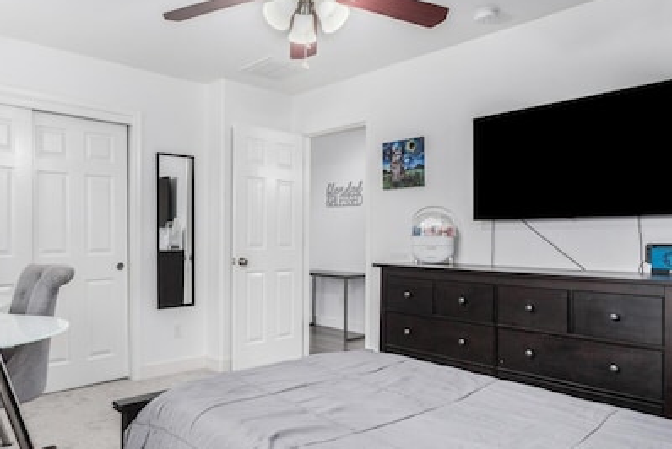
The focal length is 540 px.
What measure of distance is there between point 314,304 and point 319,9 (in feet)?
16.6

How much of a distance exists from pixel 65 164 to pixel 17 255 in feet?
2.45

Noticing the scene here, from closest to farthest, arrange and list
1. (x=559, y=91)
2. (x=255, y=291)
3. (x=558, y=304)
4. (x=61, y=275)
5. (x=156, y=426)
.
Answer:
(x=156, y=426) → (x=61, y=275) → (x=558, y=304) → (x=559, y=91) → (x=255, y=291)

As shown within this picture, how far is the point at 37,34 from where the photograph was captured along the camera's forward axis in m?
3.40

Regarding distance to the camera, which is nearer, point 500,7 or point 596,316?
point 596,316

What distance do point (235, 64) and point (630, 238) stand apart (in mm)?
2890

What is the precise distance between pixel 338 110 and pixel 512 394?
336 cm

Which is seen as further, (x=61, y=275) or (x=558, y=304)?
(x=558, y=304)

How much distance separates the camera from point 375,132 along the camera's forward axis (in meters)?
4.35

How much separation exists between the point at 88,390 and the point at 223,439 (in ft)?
9.87

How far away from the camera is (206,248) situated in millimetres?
4527

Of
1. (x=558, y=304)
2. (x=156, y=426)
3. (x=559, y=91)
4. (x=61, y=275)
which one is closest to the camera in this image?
(x=156, y=426)

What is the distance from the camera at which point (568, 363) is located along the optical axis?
9.05 feet

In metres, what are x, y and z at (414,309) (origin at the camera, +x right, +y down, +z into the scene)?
(0.47, 0.53, 3.39)

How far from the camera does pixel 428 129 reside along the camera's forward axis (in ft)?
13.1

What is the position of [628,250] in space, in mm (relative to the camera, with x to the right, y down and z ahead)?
(1566, 142, 3083)

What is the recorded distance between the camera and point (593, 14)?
10.6 ft

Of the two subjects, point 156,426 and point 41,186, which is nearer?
point 156,426

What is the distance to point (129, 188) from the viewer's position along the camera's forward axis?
13.6 feet

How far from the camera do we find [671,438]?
4.51 ft

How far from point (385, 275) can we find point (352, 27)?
1.62 m

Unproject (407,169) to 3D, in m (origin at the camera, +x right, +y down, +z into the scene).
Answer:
(0.52, -0.41, 4.10)

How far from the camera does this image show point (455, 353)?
319 cm
